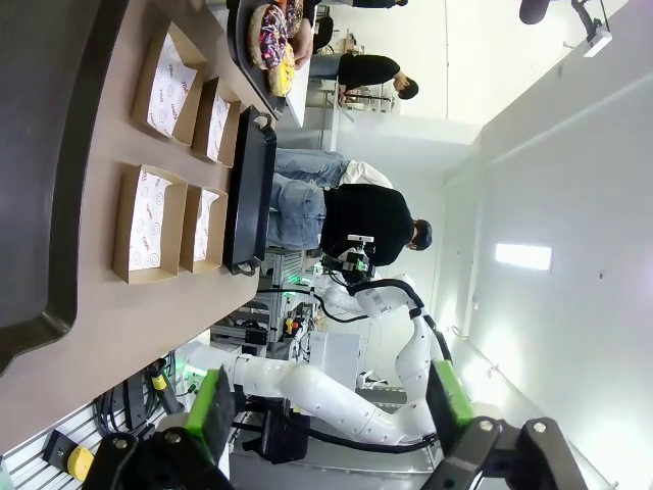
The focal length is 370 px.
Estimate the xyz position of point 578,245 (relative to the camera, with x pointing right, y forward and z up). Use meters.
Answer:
(1.828, 2.248, 0.033)

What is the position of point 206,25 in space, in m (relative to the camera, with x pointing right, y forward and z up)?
(-0.208, 0.536, 0.391)

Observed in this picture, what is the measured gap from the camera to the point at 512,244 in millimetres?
3355

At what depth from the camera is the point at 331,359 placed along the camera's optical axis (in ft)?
9.404

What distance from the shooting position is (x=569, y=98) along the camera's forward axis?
2.341 m

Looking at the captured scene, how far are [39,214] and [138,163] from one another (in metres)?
0.182

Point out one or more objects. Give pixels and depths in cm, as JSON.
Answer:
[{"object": "large brown tray", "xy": [41, 153], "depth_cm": 25.3}]

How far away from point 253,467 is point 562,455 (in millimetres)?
4705

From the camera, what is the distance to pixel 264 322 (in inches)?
102.26

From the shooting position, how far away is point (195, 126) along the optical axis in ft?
1.861

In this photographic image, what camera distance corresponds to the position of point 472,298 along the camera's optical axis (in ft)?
13.848

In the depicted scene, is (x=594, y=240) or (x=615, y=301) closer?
(x=615, y=301)

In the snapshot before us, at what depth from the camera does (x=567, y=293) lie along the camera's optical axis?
232.0 centimetres

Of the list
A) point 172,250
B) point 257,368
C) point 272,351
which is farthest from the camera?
point 272,351

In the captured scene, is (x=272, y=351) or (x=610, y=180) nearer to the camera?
(x=610, y=180)

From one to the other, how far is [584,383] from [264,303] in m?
2.291

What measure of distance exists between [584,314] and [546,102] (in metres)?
1.915

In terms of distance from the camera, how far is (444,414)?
0.362 feet
